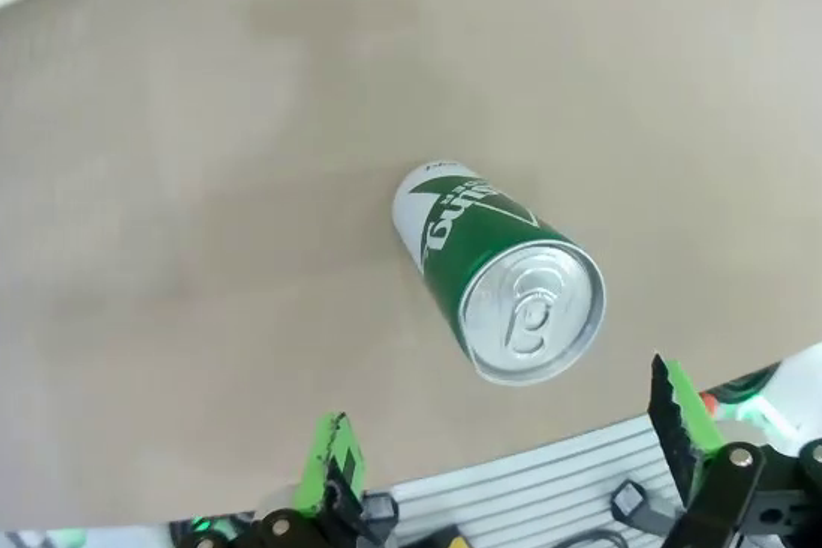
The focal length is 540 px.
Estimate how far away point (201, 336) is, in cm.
27.1
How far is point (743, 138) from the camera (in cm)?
33.0
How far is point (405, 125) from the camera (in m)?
0.265
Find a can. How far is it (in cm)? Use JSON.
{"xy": [496, 273], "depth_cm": 15.9}
